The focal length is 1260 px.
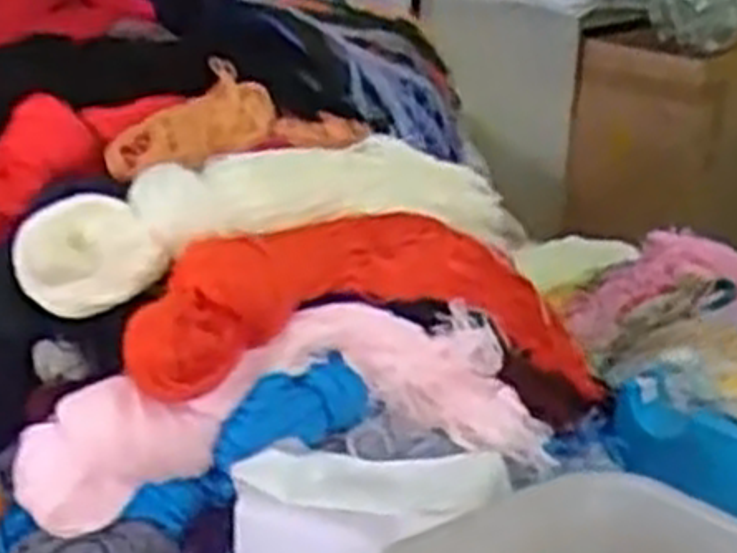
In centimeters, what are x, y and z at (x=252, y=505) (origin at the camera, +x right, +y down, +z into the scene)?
(-7.5, 15.0, 82.1)

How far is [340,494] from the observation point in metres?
0.800

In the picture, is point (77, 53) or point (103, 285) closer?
point (103, 285)

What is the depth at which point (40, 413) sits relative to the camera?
0.870 metres

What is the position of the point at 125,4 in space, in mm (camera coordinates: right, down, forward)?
(-226, -253, 1193)

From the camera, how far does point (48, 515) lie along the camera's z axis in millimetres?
815

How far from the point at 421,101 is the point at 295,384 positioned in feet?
2.450

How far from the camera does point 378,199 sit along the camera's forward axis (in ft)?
3.053

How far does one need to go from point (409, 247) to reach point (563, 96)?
207.1 centimetres

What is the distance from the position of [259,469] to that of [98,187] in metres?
0.226

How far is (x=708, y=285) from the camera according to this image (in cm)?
124.2

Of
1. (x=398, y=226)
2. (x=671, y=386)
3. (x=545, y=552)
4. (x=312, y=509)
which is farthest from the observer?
(x=671, y=386)

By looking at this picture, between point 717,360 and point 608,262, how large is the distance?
35.5cm

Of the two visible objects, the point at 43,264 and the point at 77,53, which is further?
the point at 77,53

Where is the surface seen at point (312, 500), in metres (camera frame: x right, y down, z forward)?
(-0.035, 0.143, 0.796)

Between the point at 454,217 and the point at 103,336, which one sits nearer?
the point at 103,336

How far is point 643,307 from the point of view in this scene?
1.253 m

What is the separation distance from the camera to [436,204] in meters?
0.967

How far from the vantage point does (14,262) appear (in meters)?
0.829

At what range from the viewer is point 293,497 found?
80.2 centimetres

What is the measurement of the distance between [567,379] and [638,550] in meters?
0.371

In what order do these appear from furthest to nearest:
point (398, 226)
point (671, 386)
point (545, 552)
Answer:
point (671, 386)
point (398, 226)
point (545, 552)

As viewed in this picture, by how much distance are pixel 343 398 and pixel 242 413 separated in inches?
3.10
